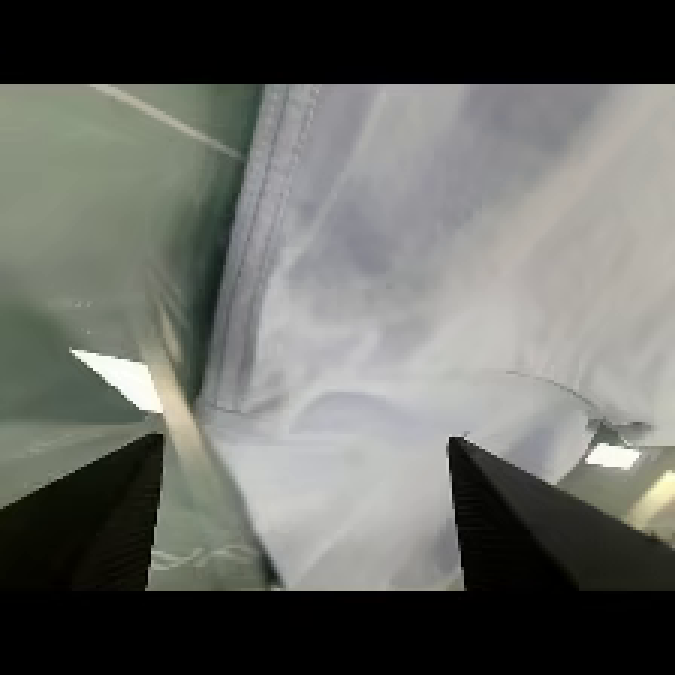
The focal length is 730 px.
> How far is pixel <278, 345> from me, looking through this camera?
19.7 cm
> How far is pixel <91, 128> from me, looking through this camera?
14.0 cm
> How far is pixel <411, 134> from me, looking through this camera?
17.6 cm
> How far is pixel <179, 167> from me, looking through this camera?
15.4 cm
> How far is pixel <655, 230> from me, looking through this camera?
28.2 cm
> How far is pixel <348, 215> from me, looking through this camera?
18.1 cm
